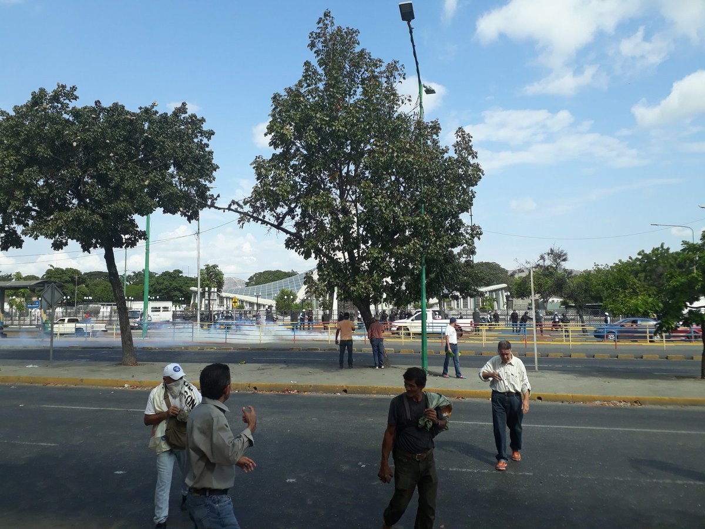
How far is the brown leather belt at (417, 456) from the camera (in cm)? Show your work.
Opposite edges: (395, 455), (433, 455)
Real size ~ 29.2 cm
Apparent size = 433 - 395 = 38 px
Focal length ~ 560 px
Distance = focal length * real size / apparent size = 560 * 29.2 / 38 = 430.3 cm
